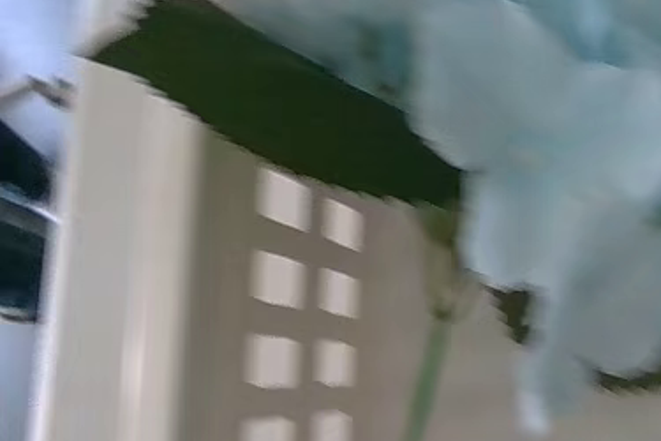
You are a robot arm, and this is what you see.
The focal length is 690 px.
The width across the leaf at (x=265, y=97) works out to 25 mm.
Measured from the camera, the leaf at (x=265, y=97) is 159 mm away.
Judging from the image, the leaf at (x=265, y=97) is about 82 mm long.
